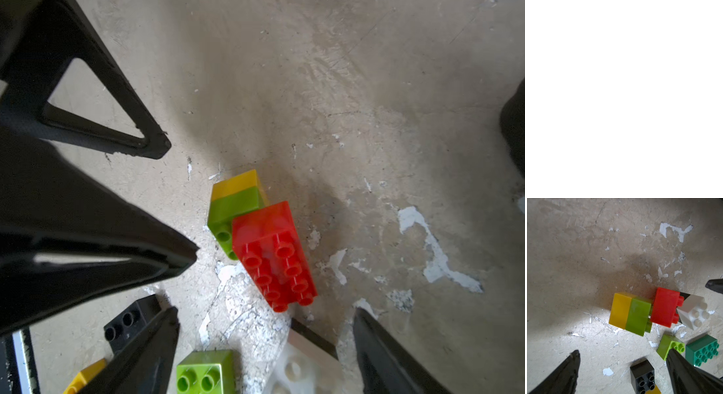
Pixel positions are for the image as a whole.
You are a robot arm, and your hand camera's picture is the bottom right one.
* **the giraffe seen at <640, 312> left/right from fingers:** Right: 1.4 cm
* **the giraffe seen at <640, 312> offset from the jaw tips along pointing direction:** 2.7 cm
